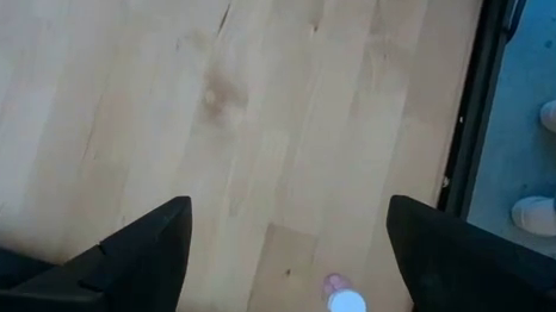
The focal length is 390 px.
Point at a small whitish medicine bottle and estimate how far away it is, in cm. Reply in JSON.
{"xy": [346, 304], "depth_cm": 29.3}
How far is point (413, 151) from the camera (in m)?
0.362
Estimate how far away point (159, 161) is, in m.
0.373
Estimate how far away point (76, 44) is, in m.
0.386
